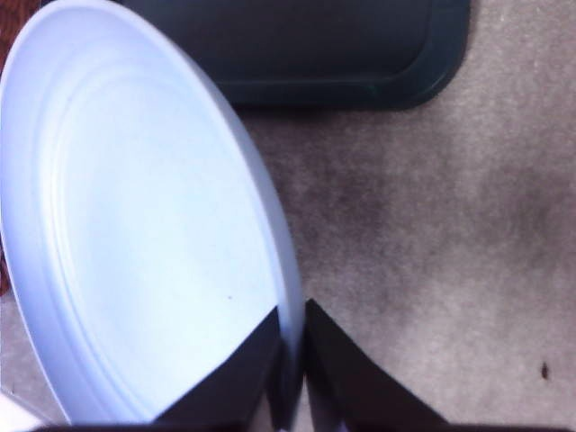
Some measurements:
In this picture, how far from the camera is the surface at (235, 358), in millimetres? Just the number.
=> 86
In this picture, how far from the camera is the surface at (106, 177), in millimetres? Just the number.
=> 184
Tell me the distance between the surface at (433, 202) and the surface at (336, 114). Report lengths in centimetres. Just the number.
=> 5.7
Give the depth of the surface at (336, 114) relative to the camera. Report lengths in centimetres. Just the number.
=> 17.9
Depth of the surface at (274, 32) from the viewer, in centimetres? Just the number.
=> 18.8
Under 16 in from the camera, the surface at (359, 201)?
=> Yep.
